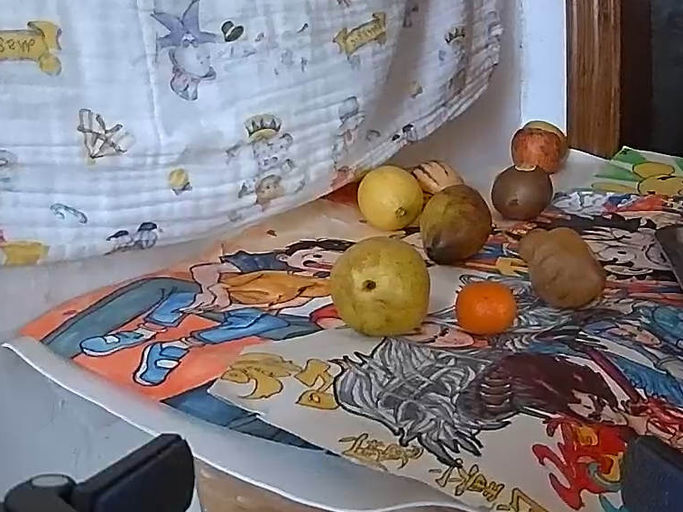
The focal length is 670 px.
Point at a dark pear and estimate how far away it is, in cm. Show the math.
Position in the image: (455, 223)
Endpoints: (435, 194), (473, 256)
Span in the image = √((473 − 435)² + (256 − 194)²) = 73 px
Actual span ≈ 5.1 cm
Depth = focal length × actual span / span in the image = 670 × 5.1 / 73 = 46.8 cm
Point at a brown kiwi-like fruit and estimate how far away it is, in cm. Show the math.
Position in the image: (562, 267)
Endpoints: (551, 229), (577, 309)
Span in the image = √((577 − 551)² + (309 − 229)²) = 84 px
Actual span ≈ 5.0 cm
Depth = focal length × actual span / span in the image = 670 × 5.0 / 84 = 39.9 cm
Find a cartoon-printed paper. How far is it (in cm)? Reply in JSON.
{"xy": [447, 401], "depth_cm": 27.2}
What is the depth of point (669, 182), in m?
0.752
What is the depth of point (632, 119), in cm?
92.0
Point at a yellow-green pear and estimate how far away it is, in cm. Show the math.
Position in the image: (379, 286)
Endpoints: (329, 287), (429, 287)
Span in the image = 429 − 329 = 100 px
Actual span ≈ 5.1 cm
Depth = focal length × actual span / span in the image = 670 × 5.1 / 100 = 34.2 cm
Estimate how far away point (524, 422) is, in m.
0.248
